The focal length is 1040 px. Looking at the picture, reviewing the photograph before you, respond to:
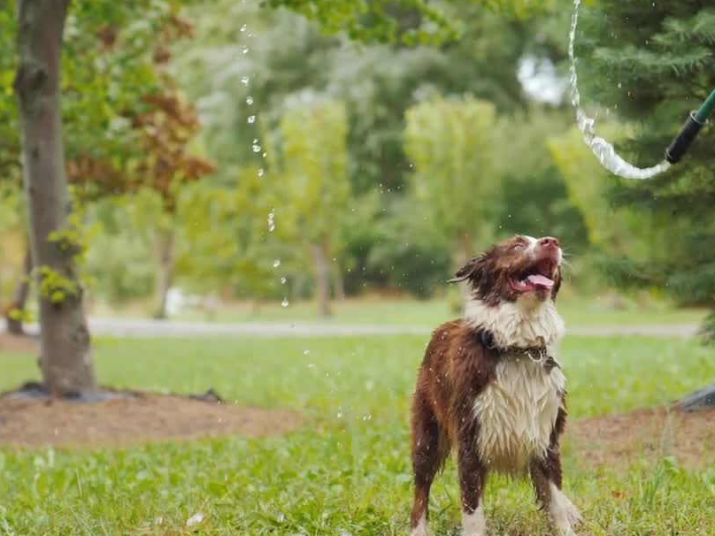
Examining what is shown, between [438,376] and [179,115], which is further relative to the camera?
[179,115]

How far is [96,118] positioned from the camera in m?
11.2

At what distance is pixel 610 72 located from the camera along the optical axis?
7148 mm

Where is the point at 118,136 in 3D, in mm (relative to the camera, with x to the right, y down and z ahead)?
(-3394, -1863, 14591)

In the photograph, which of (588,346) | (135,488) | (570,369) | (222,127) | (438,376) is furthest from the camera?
(222,127)

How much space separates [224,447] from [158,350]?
1262cm

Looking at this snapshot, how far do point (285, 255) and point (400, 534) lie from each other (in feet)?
101

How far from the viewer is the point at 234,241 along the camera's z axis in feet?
110

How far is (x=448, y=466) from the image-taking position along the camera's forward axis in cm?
562

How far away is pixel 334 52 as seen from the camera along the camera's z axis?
33124 mm

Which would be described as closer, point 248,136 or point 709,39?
point 709,39

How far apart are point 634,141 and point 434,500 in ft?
12.3

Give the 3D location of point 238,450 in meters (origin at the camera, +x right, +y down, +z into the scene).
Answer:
(-0.78, 1.20, 6.80)

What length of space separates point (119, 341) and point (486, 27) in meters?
16.1

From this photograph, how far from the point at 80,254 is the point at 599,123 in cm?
1669

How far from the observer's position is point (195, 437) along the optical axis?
25.6 ft

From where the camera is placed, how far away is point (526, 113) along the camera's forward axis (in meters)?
34.5

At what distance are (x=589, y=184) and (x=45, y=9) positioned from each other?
57.7ft

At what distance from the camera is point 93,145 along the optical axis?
14.1m

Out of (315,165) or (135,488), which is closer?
(135,488)

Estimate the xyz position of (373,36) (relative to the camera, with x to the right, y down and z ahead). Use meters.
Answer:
(0.16, -2.26, 10.12)

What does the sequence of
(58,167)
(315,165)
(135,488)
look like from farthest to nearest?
(315,165) → (58,167) → (135,488)

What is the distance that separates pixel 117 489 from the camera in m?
5.46
